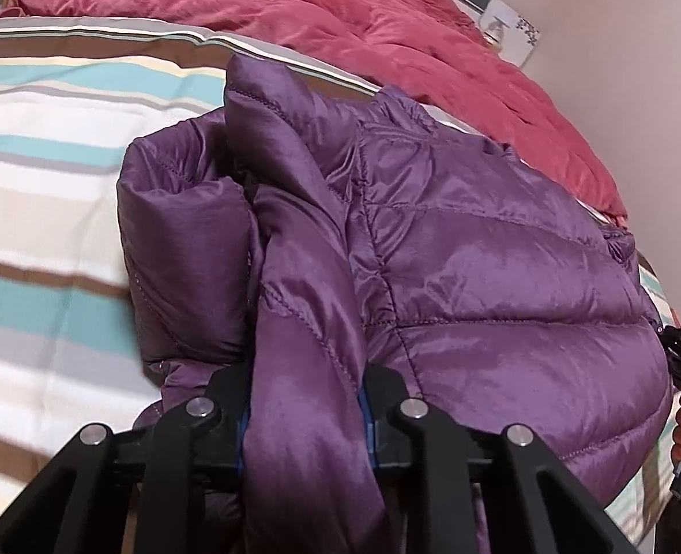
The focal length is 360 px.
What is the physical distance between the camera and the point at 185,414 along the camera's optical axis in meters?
0.071

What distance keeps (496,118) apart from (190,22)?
576 millimetres

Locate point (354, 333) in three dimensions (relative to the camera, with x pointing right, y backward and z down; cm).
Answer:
(0.4, -10.1, 1.6)

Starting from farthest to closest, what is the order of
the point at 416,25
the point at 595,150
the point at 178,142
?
the point at 595,150
the point at 416,25
the point at 178,142

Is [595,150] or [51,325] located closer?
[51,325]

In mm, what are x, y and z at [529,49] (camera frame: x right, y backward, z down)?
(1446, -1942, -1608)

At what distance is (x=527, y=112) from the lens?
84.4 centimetres

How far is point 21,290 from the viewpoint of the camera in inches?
4.48

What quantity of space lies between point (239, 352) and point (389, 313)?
0.073 m

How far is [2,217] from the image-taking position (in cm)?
12.1

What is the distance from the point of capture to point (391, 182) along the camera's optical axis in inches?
7.42

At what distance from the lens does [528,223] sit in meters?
0.230

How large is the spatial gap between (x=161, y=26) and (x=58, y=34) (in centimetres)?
11.7

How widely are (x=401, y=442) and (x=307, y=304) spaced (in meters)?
0.047

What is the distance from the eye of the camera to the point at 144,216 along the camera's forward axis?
97mm

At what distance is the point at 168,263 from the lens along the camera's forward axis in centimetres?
10.1

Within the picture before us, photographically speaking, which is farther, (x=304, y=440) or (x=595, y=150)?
(x=595, y=150)

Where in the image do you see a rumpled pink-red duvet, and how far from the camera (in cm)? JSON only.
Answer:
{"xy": [304, 8], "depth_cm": 46.9}
